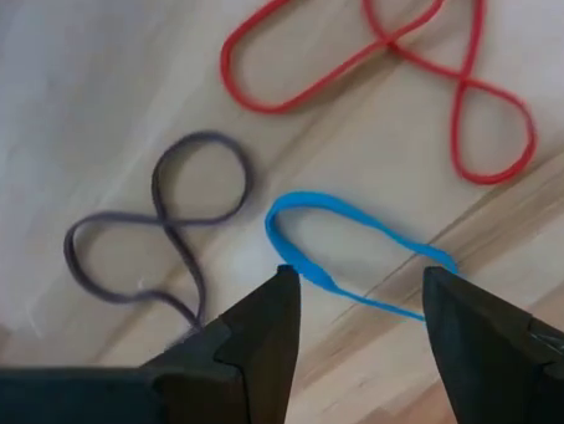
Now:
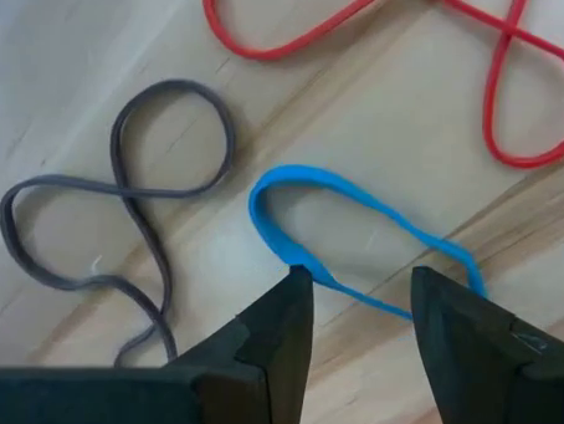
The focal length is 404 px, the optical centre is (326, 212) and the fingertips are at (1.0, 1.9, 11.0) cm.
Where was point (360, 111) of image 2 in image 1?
[350, 147]
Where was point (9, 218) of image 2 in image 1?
[71, 248]
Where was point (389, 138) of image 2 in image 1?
[374, 167]
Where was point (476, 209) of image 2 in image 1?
[451, 219]
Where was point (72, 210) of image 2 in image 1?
[122, 239]
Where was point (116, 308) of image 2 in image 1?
[160, 316]
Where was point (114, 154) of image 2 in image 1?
[155, 193]
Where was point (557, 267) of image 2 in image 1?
[523, 263]
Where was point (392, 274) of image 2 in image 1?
[386, 277]
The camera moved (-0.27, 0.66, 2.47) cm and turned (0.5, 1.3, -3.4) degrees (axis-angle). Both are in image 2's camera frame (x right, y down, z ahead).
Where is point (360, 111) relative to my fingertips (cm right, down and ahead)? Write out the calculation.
Same point in image 1: (350, 147)
Lens distortion: small
Corrected for the turn = (350, 147) rotated by (-0.5, -1.3, 3.4) degrees = (344, 152)
Shift in y = 152 - 111 = 41 px
Pixels from centre = 152 - 212 = -60 px
Depth = (focal length * move down - pixels from centre * move ahead) / shift = (404 * 0.66 - (-60) * 2.47) / 41 = (266.64 - (-148.2)) / 41 = 414.84 / 41 = 10.1 cm
Right of the camera = (x - centre x) * depth / focal length = (360 - 326) * 10.1 / 404 = 0.8 cm
Down from the camera = (y - centre y) * depth / focal length = (111 - 212) * 10.1 / 404 = -2.5 cm
Offset = (right, down, depth) - fingertips = (0.8, -2.5, 10.1) - (1.0, 1.9, 11.0) = (-0.2, -4.4, -0.9) cm
Between the fingers? no
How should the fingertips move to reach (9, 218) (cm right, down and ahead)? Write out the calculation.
Same point in image 1: (71, 248)
Lens distortion: small
Corrected for the turn = (71, 248) rotated by (-0.5, -1.3, 3.4) degrees = (56, 236)
Shift in x = 56 - 9 = 47 px
Pixels from centre = 56 - 326 = -270 px
Depth = (focal length * move right - pixels from centre * move ahead) / shift = (404 * (-0.27) - (-270) * 2.47) / 47 = (-109.08 - (-666.9)) / 47 = 557.82 / 47 = 11.9 cm
Right of the camera: about -9.5 cm
Down from the camera: about 0.2 cm
Offset = (right, down, depth) - fingertips = (-9.5, 0.2, 11.9) - (1.0, 1.9, 11.0) = (-10.5, -1.7, 0.9) cm
Between the fingers? no
